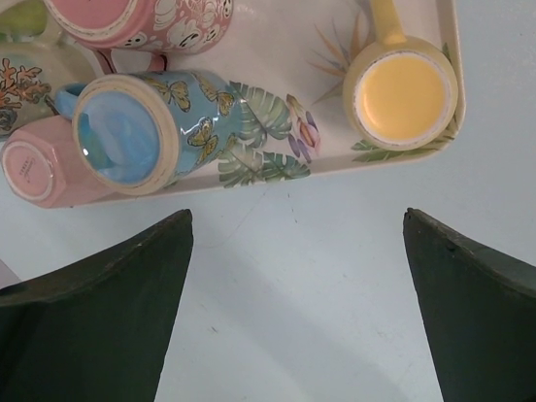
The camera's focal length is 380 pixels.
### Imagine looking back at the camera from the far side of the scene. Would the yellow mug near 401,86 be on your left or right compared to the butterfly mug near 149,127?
left

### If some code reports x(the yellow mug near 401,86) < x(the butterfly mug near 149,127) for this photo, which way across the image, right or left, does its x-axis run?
left

